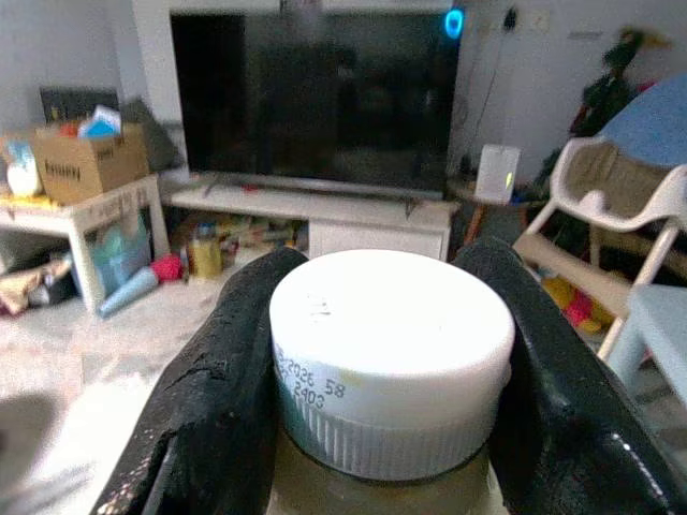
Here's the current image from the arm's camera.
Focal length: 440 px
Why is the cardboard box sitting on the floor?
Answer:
The cardboard box isn't on the floor; it's on top of a white table at the left.
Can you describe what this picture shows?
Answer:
Two black gripper fingers hold a container with a white ribbed lid in a cluttered living room, with furniture and assorted household items in the blurry background.
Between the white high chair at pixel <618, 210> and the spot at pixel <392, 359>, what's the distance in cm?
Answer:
~123.4 centimeters
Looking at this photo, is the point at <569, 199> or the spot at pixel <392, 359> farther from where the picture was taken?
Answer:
the point at <569, 199>
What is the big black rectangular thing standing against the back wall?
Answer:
A flat-screen TV
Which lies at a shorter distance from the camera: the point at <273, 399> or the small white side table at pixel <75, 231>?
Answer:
the point at <273, 399>
